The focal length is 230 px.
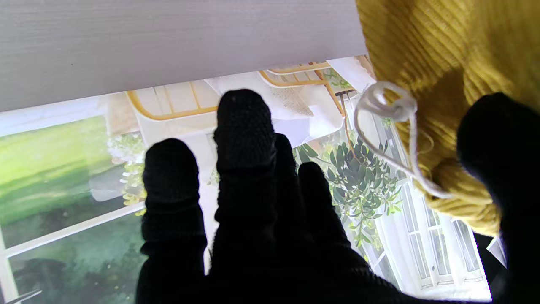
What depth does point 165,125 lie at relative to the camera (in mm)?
457

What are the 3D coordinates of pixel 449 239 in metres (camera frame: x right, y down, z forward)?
(0.706, 0.363, 0.927)

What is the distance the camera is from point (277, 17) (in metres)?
0.34

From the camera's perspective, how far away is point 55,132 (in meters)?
0.38

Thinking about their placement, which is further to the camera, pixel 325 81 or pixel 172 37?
pixel 325 81

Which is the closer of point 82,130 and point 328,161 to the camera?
point 82,130

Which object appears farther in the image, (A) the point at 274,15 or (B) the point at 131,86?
(B) the point at 131,86

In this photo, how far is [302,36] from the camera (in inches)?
17.29

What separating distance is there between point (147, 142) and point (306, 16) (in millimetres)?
359

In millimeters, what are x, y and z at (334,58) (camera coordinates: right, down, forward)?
(168, -259, 657)

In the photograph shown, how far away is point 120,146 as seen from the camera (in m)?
0.41

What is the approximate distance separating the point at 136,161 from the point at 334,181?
494 millimetres

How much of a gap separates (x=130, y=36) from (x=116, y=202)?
0.27 metres

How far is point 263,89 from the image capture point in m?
0.58

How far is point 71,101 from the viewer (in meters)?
0.38

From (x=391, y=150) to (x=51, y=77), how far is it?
897mm

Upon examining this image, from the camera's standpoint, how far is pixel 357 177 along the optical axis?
28.32 inches

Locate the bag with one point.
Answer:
(443, 50)
